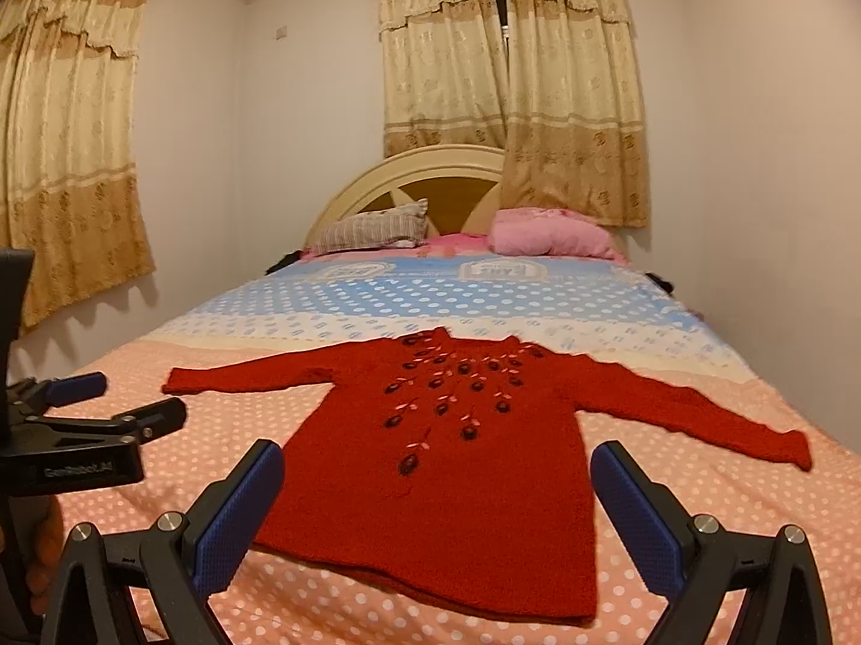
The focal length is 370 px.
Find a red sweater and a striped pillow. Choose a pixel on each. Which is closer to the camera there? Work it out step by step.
Red sweater: pixel (437, 477), depth ≈ 36.7 cm
Striped pillow: pixel (397, 227), depth ≈ 187.6 cm
Comparison: 36.7 < 187.6
Answer: red sweater
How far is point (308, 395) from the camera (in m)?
0.556
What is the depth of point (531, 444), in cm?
40.3
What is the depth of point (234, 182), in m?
2.138
